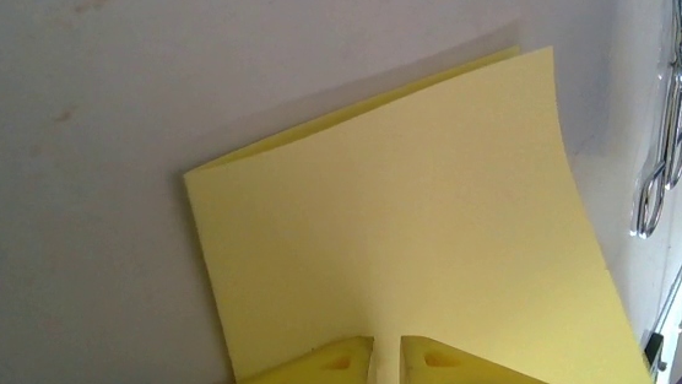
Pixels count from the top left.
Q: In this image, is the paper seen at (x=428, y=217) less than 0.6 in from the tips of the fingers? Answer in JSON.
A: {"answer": false}
